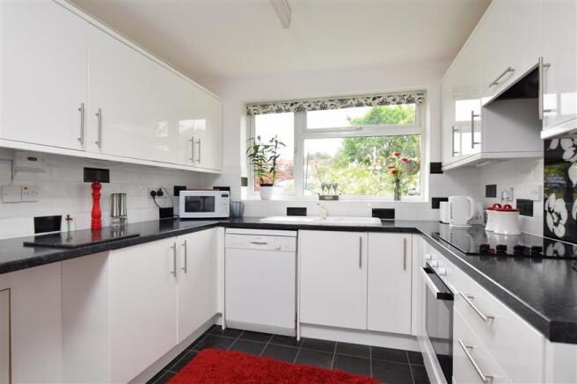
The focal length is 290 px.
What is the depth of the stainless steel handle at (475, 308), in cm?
89.1
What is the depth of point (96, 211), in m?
1.755
